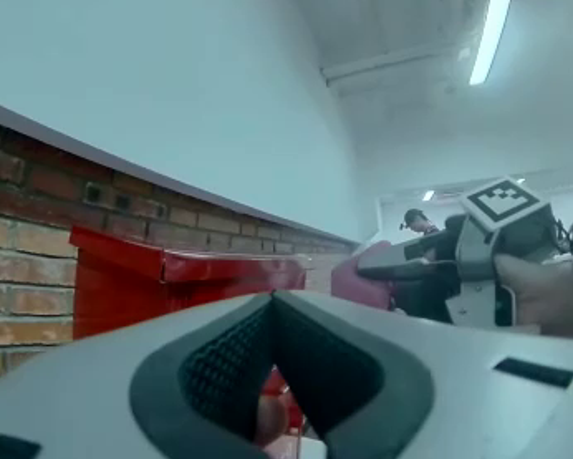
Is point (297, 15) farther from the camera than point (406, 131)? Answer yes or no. no
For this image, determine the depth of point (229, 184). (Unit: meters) ~0.68 m
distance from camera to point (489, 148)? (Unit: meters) ~2.46 m
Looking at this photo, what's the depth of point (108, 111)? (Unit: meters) ~0.34 m
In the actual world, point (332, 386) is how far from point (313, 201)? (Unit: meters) ~1.32 m
